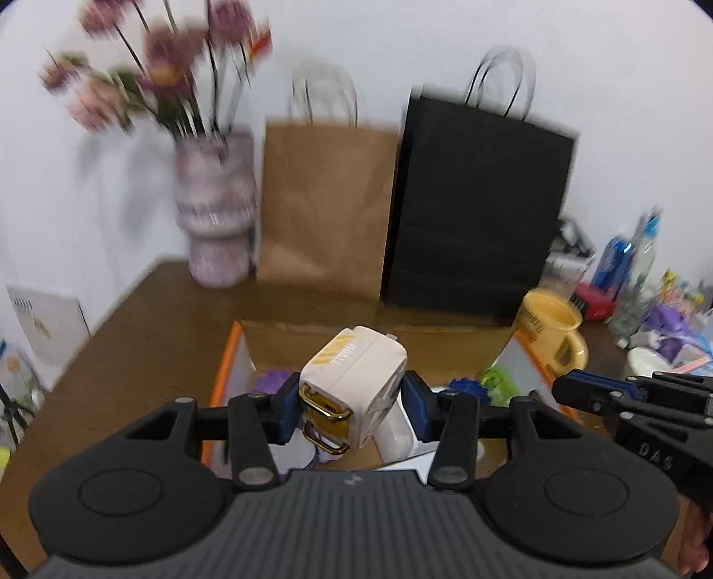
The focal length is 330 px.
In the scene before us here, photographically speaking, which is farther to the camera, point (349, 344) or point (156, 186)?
point (156, 186)

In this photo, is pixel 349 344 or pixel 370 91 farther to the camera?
pixel 370 91

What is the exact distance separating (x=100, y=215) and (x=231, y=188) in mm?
391

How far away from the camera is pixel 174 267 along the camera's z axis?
545 mm

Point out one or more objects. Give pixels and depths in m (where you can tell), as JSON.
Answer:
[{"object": "black bag", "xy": [481, 209], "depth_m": 0.437}, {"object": "brown paper bag", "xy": [325, 209], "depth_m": 0.485}, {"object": "flower vase", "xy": [216, 214], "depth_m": 0.436}, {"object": "orange cardboard box", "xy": [227, 370], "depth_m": 0.270}, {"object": "cream plug adapter", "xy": [352, 383], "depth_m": 0.124}, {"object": "blue cap", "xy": [466, 388]}]

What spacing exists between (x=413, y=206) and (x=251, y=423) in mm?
406

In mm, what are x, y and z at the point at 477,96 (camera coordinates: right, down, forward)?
(199, -324, 441)

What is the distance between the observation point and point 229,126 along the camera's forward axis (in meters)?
0.47

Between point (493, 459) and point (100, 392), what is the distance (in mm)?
437

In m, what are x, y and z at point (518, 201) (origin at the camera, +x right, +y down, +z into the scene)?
(0.237, -0.139, 0.426)

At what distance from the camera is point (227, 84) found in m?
0.43

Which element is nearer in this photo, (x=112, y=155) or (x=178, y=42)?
(x=178, y=42)

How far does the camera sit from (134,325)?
39.8cm

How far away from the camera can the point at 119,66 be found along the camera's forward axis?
38.2 cm

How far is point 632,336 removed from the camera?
1.539 ft

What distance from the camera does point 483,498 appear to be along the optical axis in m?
0.05

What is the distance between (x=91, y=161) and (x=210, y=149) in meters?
0.37

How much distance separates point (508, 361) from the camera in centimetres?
37.4
